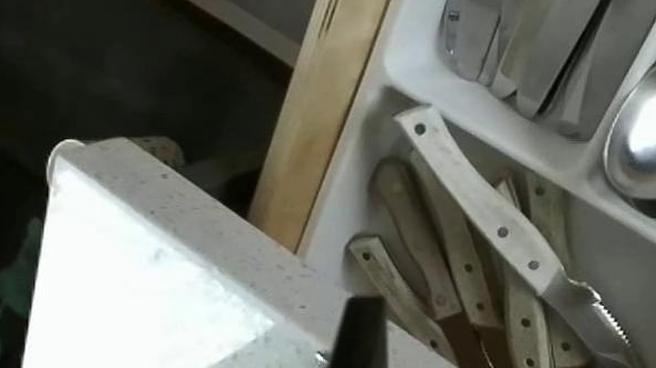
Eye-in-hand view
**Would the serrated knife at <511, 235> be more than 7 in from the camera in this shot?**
Yes

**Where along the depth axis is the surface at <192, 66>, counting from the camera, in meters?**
About 0.858 m from the camera.

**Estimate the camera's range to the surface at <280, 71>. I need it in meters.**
The surface at <280, 71> sits about 0.808 m away.

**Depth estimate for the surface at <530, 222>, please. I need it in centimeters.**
About 42.4 cm.

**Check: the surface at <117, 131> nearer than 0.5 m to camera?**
No

